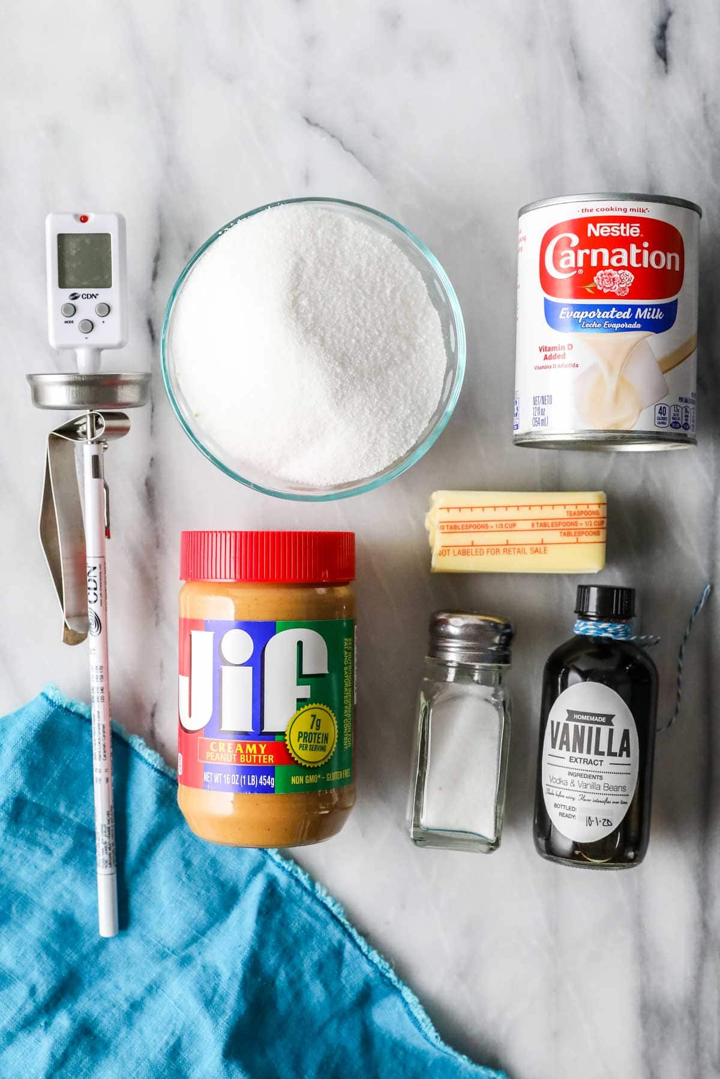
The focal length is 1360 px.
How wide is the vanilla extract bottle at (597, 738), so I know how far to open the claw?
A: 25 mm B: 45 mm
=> B
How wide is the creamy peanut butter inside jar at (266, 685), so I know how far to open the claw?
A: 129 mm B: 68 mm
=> B
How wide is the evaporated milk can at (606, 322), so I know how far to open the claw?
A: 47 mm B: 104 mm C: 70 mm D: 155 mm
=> C
